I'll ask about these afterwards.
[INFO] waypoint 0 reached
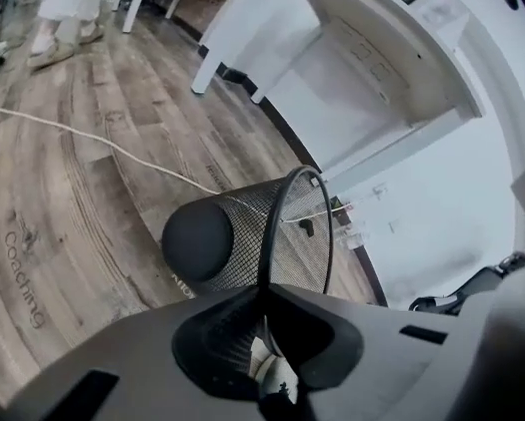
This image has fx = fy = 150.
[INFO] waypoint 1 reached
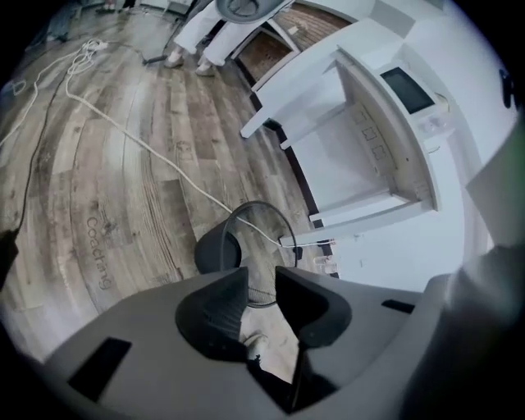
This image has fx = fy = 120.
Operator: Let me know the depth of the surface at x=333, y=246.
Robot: About 999mm.
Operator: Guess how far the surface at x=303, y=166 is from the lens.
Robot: About 1029mm.
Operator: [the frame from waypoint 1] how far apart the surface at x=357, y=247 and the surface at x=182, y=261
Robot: About 1177mm.
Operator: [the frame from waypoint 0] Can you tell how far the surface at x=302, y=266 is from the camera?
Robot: About 576mm.
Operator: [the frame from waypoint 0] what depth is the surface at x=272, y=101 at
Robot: About 901mm.
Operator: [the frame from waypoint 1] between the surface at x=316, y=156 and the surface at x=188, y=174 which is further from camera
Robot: The surface at x=316, y=156.
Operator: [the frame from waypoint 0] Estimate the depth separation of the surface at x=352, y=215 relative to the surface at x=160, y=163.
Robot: About 579mm.
